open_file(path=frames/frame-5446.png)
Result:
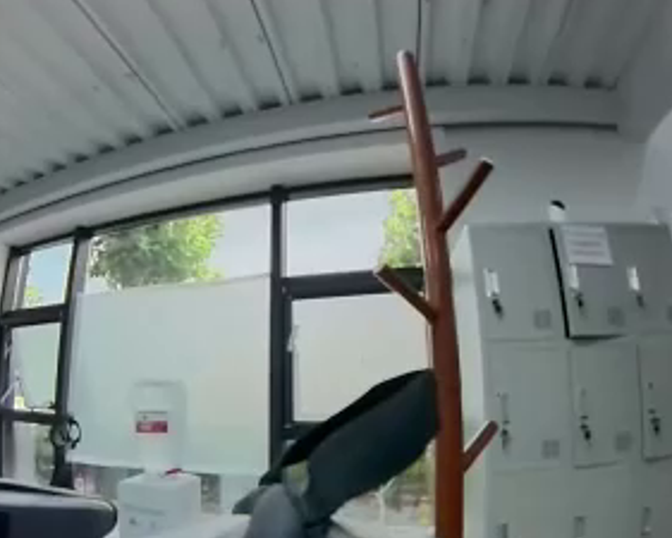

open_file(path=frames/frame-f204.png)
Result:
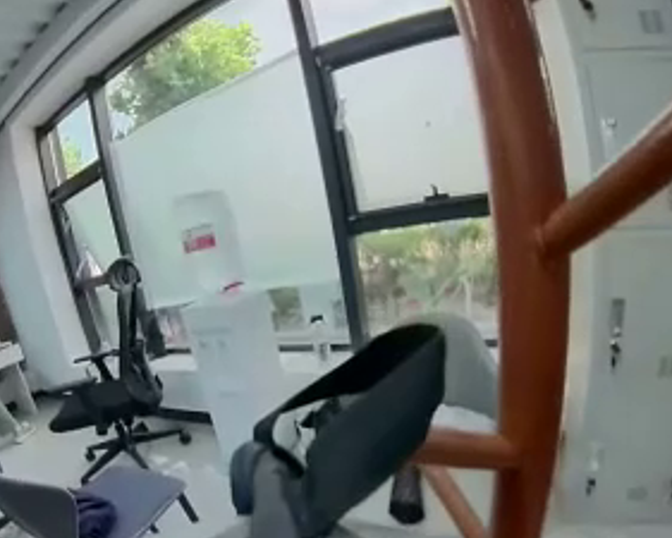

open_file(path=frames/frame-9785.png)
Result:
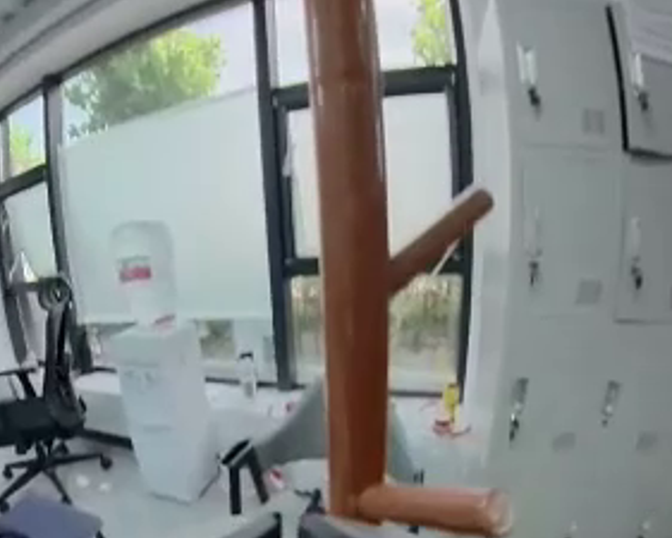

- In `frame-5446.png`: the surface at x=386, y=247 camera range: 2.3 m
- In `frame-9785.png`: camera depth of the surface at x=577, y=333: 0.9 m
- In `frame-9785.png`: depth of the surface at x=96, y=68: 2.1 m
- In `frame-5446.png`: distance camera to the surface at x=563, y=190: 1.9 m
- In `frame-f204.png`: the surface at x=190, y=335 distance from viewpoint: 1.6 m
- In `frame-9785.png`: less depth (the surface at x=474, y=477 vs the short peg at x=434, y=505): the short peg at x=434, y=505
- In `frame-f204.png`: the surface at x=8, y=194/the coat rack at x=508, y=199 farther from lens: the surface at x=8, y=194
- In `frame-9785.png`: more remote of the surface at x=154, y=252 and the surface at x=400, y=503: the surface at x=154, y=252
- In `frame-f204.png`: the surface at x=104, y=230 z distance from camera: 2.6 m
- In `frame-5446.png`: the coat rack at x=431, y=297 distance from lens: 0.4 m
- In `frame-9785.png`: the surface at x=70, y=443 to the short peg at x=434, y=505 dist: 2.8 m
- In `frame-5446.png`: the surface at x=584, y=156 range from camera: 2.0 m
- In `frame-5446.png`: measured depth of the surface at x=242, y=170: 2.2 m
